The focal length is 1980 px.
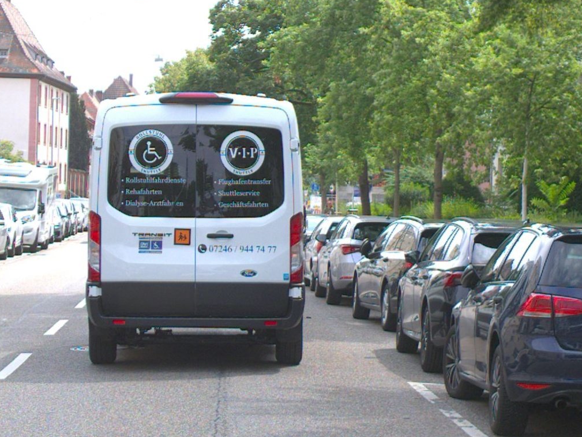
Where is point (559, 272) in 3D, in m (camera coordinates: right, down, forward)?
(1.74, 0.35, 12.91)

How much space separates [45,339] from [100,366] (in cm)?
350

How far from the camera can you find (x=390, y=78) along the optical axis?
2326 inches

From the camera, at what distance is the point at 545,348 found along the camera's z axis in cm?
1277

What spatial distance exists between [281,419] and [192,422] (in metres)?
0.64

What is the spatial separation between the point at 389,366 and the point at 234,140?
3.12m

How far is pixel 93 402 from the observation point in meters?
15.2

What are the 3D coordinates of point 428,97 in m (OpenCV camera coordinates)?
(3.80, -3.34, 54.93)

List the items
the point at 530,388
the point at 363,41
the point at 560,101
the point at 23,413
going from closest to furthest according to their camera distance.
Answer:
the point at 530,388 < the point at 23,413 < the point at 560,101 < the point at 363,41

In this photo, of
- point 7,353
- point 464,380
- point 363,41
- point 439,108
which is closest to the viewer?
point 464,380

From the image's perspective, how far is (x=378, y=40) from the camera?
5880cm

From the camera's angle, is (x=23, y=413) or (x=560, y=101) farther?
(x=560, y=101)

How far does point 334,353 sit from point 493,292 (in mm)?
5249

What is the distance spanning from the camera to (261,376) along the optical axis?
56.8ft

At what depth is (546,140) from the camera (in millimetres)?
43456

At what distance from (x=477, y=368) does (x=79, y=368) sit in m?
4.33

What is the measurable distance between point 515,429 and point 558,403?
19.1 inches

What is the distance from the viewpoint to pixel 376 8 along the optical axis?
57.5 metres

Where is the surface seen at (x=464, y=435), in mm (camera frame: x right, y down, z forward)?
(1170, 1457, 13413)

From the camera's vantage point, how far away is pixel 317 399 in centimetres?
1543

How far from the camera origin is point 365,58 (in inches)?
2338

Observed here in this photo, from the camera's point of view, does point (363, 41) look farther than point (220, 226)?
Yes

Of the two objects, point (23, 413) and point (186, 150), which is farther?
point (186, 150)
